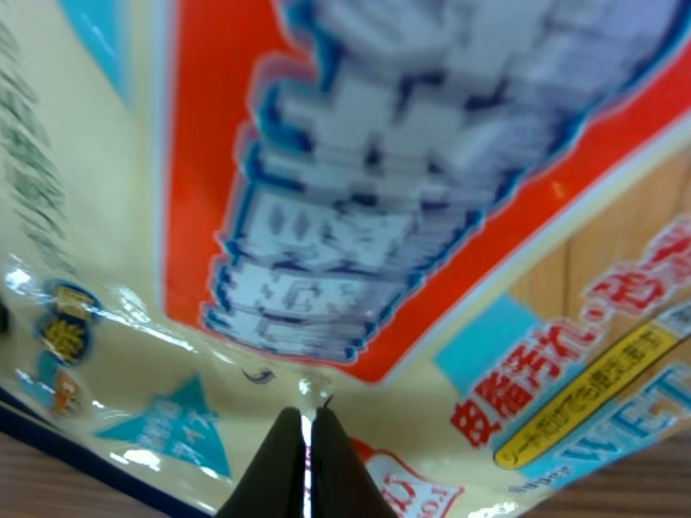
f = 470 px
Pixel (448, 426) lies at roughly 10.3 cm from the camera.
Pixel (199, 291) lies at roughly 8.8 cm from the camera.
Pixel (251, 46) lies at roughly 6.3 cm from the camera.
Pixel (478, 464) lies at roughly 10.7 cm from the camera.
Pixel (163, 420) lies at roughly 10.7 cm from the camera.
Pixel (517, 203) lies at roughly 7.5 cm from the camera.
